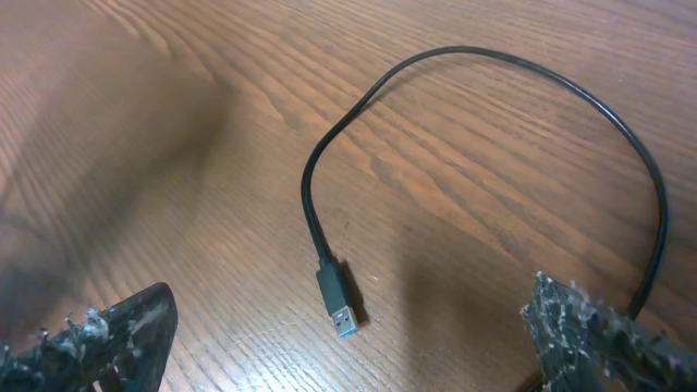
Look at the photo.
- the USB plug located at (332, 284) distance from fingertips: 10 centimetres
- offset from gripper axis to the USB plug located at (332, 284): 1 centimetre to the left, 6 centimetres down
